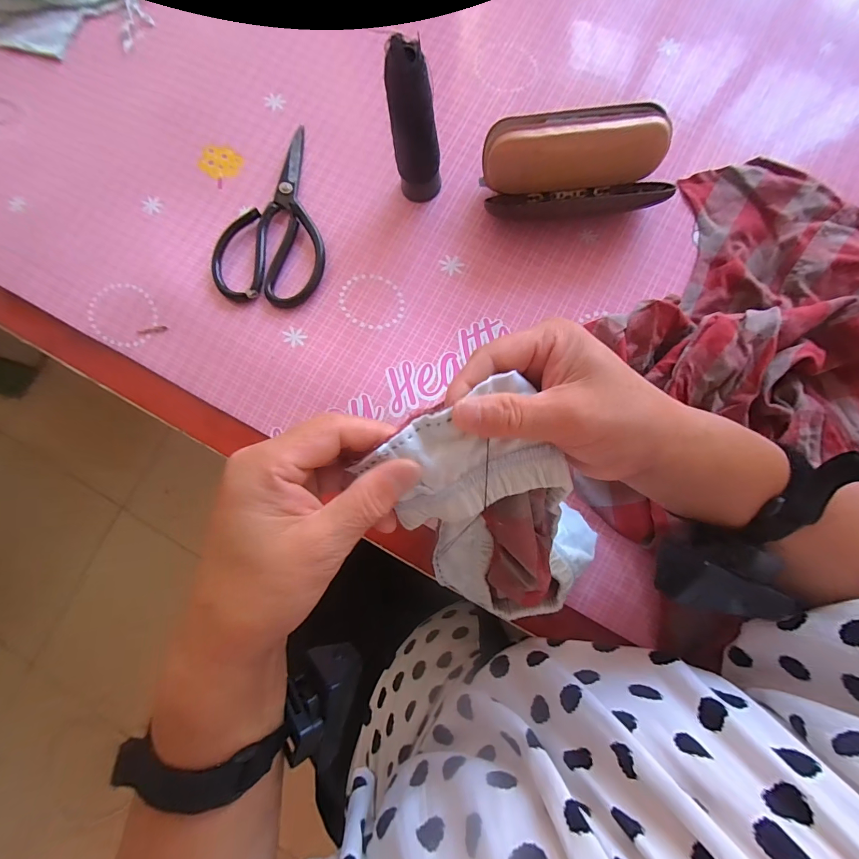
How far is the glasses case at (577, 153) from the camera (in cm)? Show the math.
Edges: (482, 167), (669, 149)
Physical size ≈ 16.7 cm
Size in the image = √((669 − 482)² + (167 − 149)²) = 188 px
Focal length ≈ 390 px
Depth = focal length × physical size ÷ size in the image = 390 × 16.7 ÷ 188 = 34.6 cm
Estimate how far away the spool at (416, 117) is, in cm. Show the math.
Edges: (398, 32), (421, 203)
Physical size ≈ 14.1 cm
Size in the image = √((421 − 398)² + (203 − 32)²) = 173 px
Depth = focal length × physical size ÷ size in the image = 390 × 14.1 ÷ 173 = 31.8 cm
